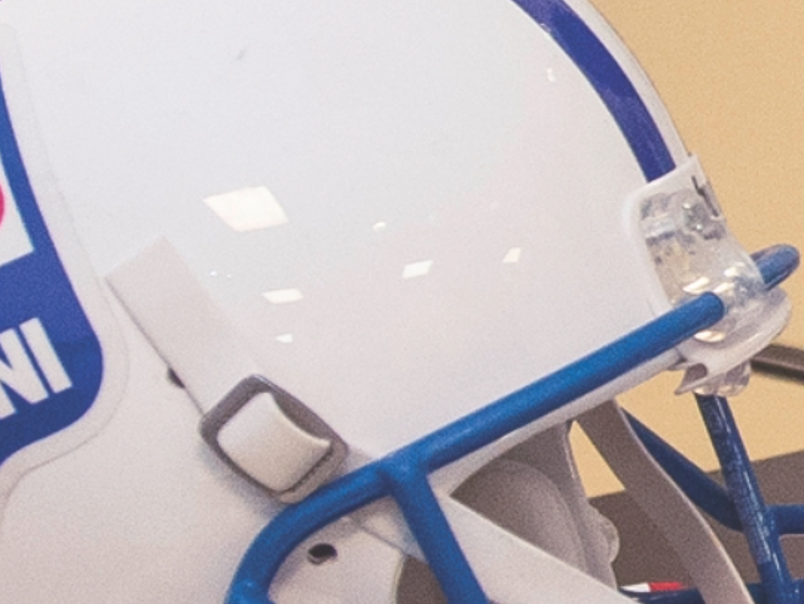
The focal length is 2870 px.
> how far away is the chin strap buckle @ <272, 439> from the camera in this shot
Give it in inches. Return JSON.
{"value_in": 22.6}
